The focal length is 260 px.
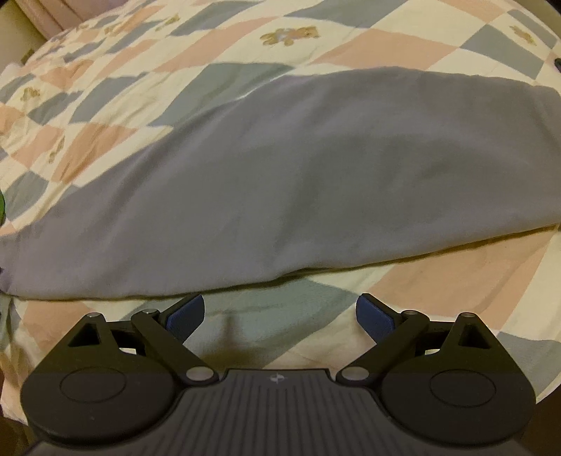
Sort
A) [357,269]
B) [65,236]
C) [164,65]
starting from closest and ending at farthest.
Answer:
[357,269] → [65,236] → [164,65]

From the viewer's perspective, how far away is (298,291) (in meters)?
0.190

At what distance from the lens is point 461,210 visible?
0.565ft

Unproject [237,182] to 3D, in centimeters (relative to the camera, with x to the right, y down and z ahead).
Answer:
(-3.5, -4.8, 21.6)

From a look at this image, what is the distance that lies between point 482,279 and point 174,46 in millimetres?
564

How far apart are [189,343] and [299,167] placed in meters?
0.170

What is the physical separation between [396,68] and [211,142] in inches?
8.12

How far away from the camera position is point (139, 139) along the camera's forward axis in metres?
0.299

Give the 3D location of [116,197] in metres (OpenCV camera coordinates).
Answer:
(-0.181, -0.046, 0.249)

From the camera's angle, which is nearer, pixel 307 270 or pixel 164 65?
pixel 307 270

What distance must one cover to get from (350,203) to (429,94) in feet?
0.478

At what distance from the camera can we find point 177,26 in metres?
0.386

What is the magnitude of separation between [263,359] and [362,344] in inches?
2.92

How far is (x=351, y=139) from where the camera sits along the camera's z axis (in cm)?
19.8

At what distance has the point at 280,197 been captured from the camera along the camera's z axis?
204mm

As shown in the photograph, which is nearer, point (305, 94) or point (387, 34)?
point (305, 94)

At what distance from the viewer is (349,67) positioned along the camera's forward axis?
0.841ft

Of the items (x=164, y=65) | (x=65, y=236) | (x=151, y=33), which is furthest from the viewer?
(x=151, y=33)

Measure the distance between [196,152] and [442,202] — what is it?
0.733ft

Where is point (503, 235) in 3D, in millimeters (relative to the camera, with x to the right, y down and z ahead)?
(192, -3, 164)

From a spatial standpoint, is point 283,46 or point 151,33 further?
point 151,33

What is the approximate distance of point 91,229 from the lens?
0.818 feet

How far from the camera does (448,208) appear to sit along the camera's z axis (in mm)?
175
